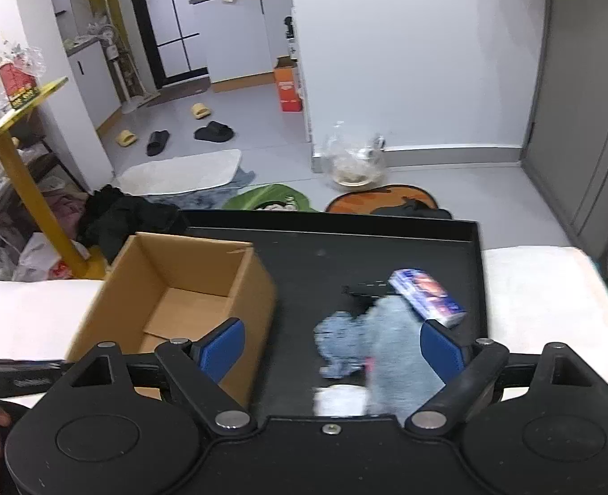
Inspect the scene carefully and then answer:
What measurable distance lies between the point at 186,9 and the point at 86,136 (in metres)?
1.593

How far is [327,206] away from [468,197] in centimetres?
52.1

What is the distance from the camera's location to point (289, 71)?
1.574 metres

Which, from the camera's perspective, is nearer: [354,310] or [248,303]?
[248,303]

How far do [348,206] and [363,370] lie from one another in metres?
0.887

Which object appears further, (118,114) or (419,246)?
(118,114)

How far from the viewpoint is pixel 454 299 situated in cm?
32.2

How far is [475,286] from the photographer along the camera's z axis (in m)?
0.326

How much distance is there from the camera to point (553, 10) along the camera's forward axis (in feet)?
2.185

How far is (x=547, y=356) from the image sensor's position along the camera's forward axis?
70 mm

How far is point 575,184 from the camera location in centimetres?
82.9

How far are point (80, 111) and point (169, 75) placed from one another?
156.5 centimetres

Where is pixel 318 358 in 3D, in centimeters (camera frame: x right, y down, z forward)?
(1.3, 10.8, 31.1)

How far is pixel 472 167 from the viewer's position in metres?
1.215

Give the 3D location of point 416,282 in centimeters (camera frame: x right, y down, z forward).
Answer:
(10.6, 3.3, 30.1)

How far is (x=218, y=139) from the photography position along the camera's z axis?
1.594 metres

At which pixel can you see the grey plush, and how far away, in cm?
[383,350], 24.7 cm

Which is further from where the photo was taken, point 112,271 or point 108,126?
point 108,126
